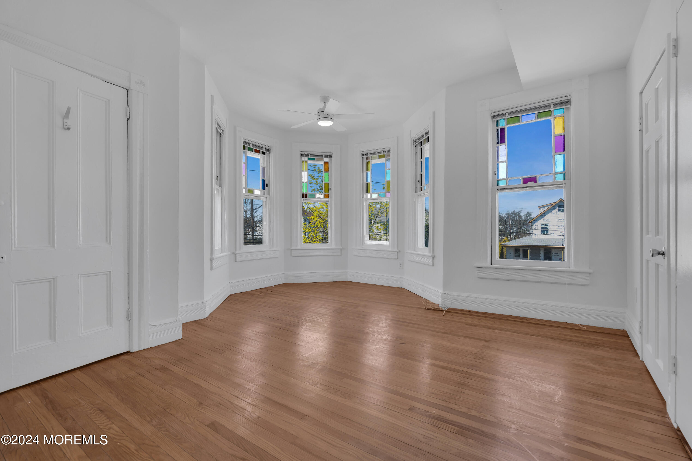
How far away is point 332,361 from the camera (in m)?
2.57

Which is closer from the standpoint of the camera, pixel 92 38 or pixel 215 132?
pixel 92 38

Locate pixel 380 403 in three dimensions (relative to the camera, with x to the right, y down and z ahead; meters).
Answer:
(0.21, 1.03, 1.94)

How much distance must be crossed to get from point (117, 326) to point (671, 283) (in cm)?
377

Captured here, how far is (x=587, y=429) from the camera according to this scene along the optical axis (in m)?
1.70

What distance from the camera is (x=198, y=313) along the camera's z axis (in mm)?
3701

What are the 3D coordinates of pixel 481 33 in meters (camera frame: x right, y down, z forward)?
(1.29, -1.88, 3.11)

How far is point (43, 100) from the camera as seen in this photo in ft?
7.23

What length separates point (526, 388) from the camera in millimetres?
2131

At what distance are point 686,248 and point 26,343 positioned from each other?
3841 millimetres

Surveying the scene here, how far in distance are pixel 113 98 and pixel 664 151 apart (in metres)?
3.83

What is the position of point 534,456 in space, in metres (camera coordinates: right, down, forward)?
(0.86, 1.03, 1.49)

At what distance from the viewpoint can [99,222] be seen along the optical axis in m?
2.50

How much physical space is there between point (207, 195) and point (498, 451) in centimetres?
374

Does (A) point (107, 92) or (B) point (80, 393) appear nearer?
(B) point (80, 393)

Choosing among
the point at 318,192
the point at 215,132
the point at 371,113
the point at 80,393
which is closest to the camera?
the point at 80,393

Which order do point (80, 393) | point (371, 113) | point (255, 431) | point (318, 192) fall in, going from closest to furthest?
point (255, 431), point (80, 393), point (371, 113), point (318, 192)

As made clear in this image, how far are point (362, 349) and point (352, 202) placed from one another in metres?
3.78

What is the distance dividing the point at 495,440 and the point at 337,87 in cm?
406

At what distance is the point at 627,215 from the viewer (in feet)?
10.8

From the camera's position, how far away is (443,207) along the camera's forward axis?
169 inches

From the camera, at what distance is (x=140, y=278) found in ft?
8.88

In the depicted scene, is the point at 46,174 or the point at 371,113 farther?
the point at 371,113
